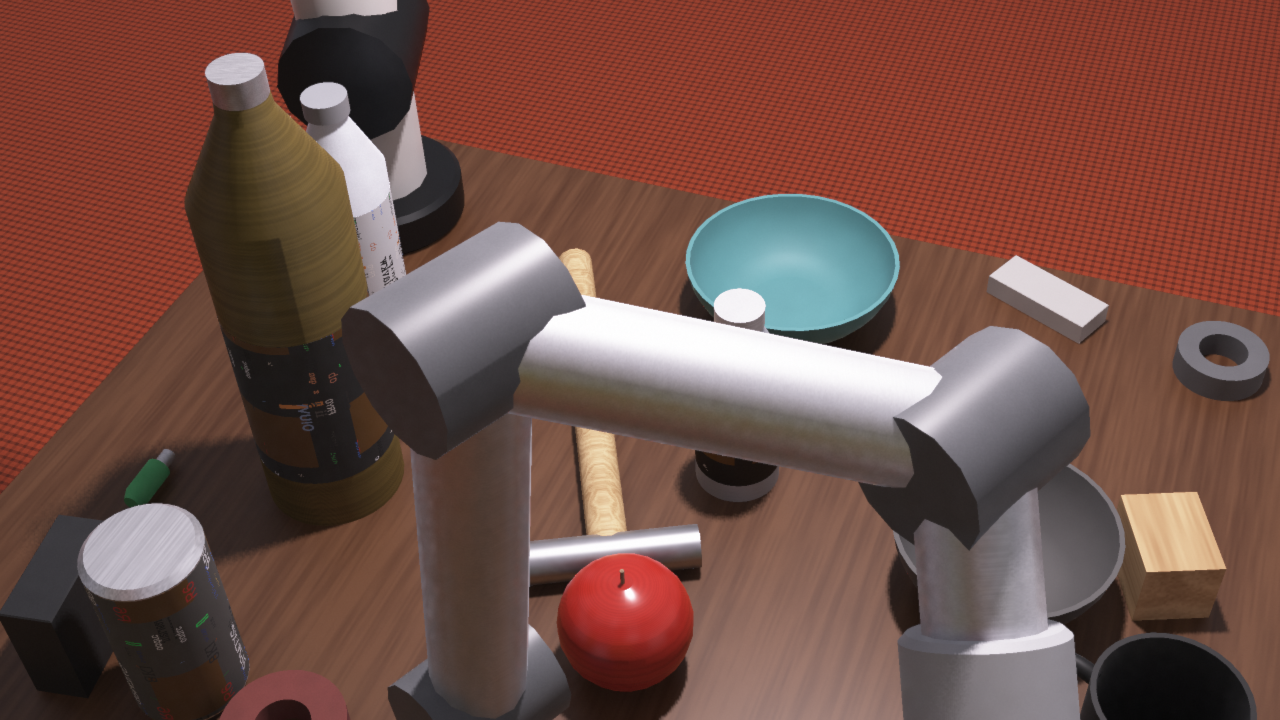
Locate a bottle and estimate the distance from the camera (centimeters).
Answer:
[288,299], 84.5 centimeters

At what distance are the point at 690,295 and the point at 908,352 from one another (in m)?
0.164

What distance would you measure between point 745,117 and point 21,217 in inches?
47.63

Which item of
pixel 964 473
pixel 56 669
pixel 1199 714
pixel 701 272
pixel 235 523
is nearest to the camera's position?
pixel 964 473

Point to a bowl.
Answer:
(797, 263)

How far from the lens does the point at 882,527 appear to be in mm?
959

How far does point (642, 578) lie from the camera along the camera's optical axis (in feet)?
2.781

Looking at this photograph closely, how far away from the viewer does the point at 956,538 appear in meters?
0.546

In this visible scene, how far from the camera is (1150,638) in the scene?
791 mm

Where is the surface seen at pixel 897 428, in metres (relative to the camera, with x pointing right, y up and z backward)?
(0.090, -0.024, -0.539)

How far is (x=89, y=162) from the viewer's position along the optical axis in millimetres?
2608

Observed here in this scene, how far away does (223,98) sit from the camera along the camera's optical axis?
788 millimetres

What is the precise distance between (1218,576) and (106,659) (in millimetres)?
645

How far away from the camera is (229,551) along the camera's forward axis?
96.3 cm

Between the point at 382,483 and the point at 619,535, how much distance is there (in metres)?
0.161

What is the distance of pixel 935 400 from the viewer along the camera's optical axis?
1.772ft

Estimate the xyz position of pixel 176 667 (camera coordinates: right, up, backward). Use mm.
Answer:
(-251, -166, -831)

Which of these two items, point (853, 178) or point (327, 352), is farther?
point (853, 178)

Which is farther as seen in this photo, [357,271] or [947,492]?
[357,271]
